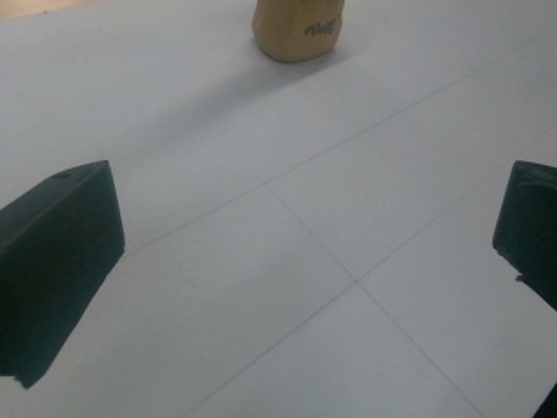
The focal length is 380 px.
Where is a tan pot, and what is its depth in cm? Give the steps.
Pixel: (298, 25)
Edges: (255, 31), (338, 31)
Apparent span = 338 - 255 = 83 px
True span ≈ 7.8 cm
Depth = focal length * true span / apparent span = 380 * 7.8 / 83 = 35.7 cm
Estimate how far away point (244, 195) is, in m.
0.26
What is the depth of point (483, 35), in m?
0.43
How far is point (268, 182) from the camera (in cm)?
26.8
